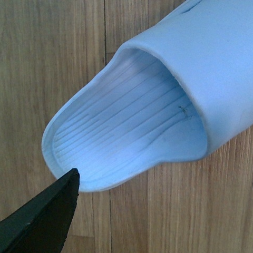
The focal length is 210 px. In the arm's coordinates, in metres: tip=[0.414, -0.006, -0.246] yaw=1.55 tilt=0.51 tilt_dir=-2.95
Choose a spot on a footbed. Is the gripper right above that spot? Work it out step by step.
Footbed: pixel (134, 137)
Spot straight below the gripper: (168, 158)
Error right in the image: about -0.027 m
Error up in the image: about 0.013 m
Image right, in the arm's axes = (cos(yaw), sin(yaw)) = (cos(1.55), sin(1.55)) = (0.021, 1.000)
Image up, in the arm's axes = (-sin(yaw), cos(yaw)) = (-1.000, 0.021)
Move = error right * image right + error up * image up = -0.027 * (0.021, 1.000) + 0.013 * (-1.000, 0.021) = (-0.014, -0.027) m
Goal = tip + move = (0.414, -0.006) + (-0.014, -0.027) = (0.400, -0.033) m
Distance to move = sqrt((-0.014)^2 + (-0.027)^2) = 0.030 m
Lined up (within 0.02 m)? 0.030 >= 0.02, so no
